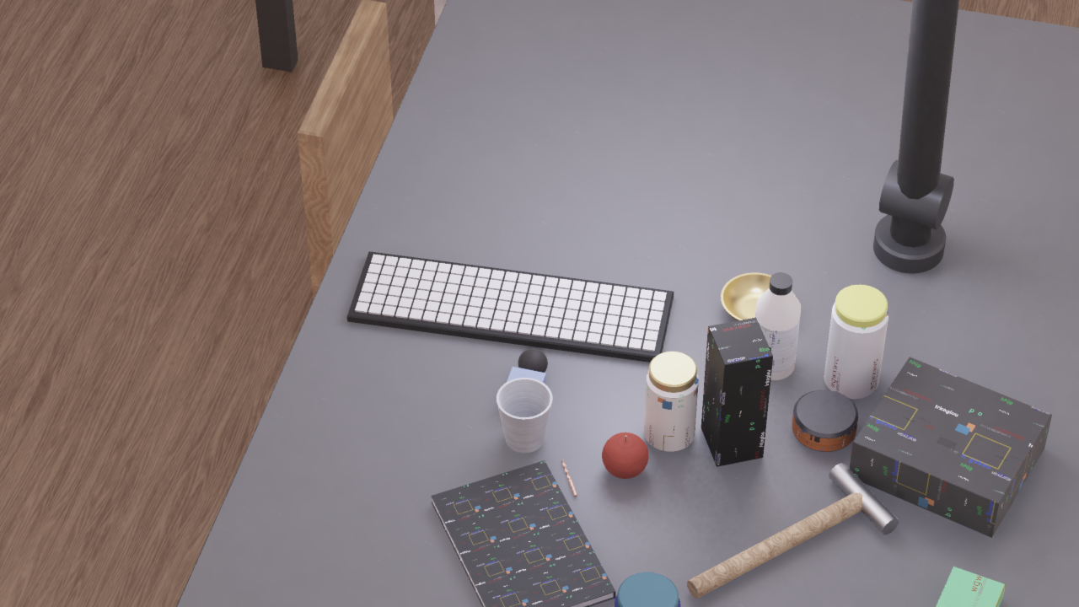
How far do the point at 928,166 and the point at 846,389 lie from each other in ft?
1.061

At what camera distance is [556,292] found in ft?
11.074

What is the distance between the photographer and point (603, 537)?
3090 mm

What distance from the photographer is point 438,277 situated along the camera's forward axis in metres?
3.391

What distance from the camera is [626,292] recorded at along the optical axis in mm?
3370

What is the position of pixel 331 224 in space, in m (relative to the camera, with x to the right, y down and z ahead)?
(-0.361, -0.137, 4.246)

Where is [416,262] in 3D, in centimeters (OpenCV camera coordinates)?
(-17.3, -5.7, 341.2)

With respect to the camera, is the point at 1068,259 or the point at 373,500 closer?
the point at 373,500

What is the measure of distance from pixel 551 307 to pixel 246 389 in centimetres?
113.0

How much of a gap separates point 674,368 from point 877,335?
27.4cm

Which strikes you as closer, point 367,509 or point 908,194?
point 367,509

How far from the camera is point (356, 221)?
3495mm

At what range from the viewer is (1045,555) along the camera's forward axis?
120.80 inches

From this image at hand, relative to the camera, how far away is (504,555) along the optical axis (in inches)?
120.14

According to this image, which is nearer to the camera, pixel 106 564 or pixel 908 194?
pixel 908 194

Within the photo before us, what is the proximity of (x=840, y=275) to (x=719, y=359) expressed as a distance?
43.0 cm

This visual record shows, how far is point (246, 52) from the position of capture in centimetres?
498.9

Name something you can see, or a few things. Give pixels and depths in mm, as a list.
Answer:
- box (950,446): 3105 mm
- ball (533,360): 3253 mm
